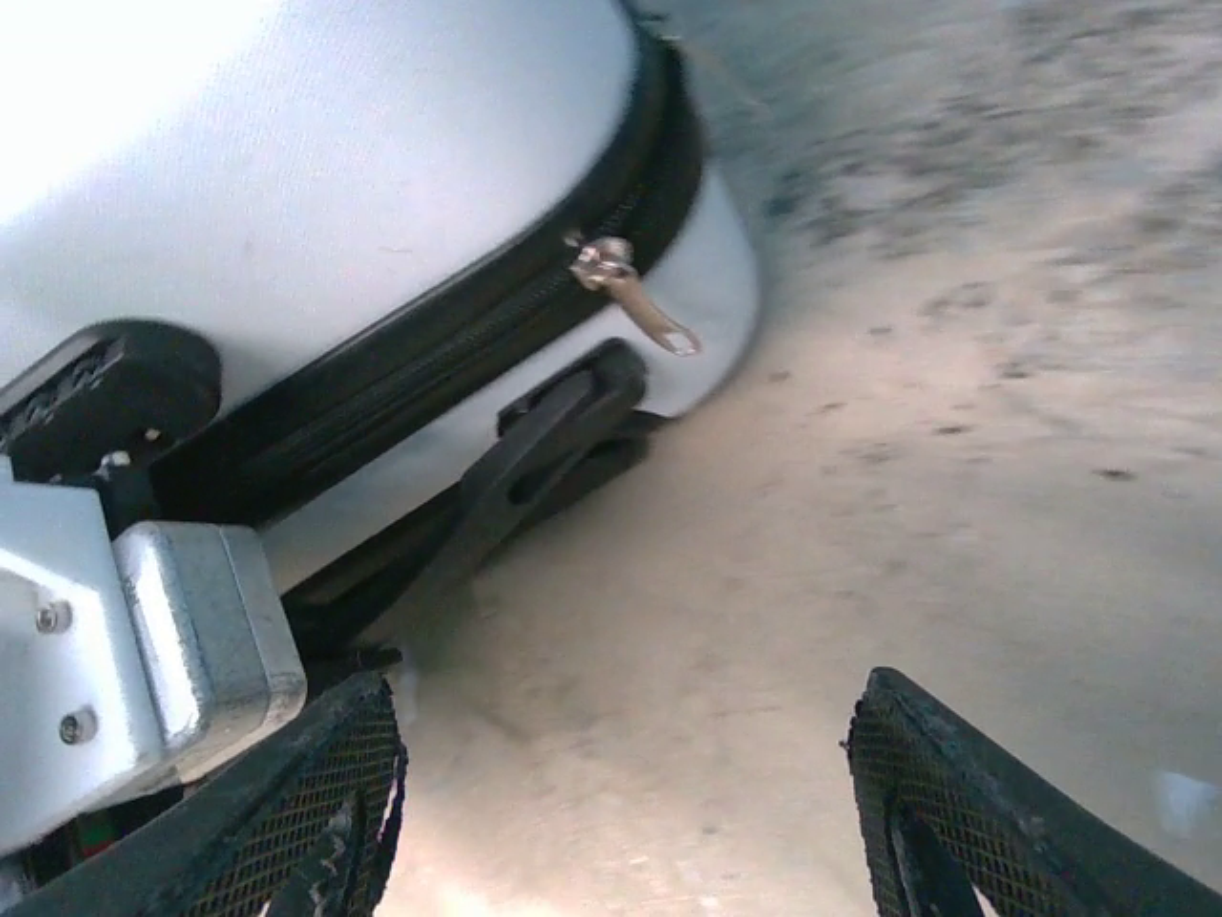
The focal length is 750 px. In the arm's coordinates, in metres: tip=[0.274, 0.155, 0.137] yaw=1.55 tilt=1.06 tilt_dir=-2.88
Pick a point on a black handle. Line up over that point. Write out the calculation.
Black handle: pixel (537, 459)
Spot straight below the gripper: (852, 795)
Offset right in the image ≈ -0.061 m
Offset up in the image ≈ 0.085 m
Image right, in the arm's axes = (cos(yaw), sin(yaw)) = (cos(1.55), sin(1.55)) = (0.021, 1.000)
Image up, in the arm's axes = (-sin(yaw), cos(yaw)) = (-1.000, 0.021)
Move = offset right × image right + offset up × image up = -0.061 × (0.021, 1.000) + 0.085 × (-1.000, 0.021) = (-0.086, -0.059) m
Target = tip + move = (0.274, 0.155) + (-0.086, -0.059) = (0.188, 0.096) m
Length of the move = √((-0.086)² + (-0.059)²) = 0.104 m
Lined up before moving (within 0.02 m)? 0.104 ≥ 0.02, so no
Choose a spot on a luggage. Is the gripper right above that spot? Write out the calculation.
Luggage: pixel (327, 172)
Spot straight below the gripper: (852, 795)
Offset right in the image ≈ -0.058 m
Offset up in the image ≈ 0.111 m
Image right, in the arm's axes = (cos(yaw), sin(yaw)) = (cos(1.55), sin(1.55)) = (0.021, 1.000)
Image up, in the arm's axes = (-sin(yaw), cos(yaw)) = (-1.000, 0.021)
Move = offset right × image right + offset up × image up = -0.058 × (0.021, 1.000) + 0.111 × (-1.000, 0.021) = (-0.112, -0.056) m
Target = tip + move = (0.274, 0.155) + (-0.112, -0.056) = (0.162, 0.099) m
Length of the move = √((-0.112)² + (-0.056)²) = 0.125 m
Lined up (within 0.02 m)? 0.125 ≥ 0.02, so no
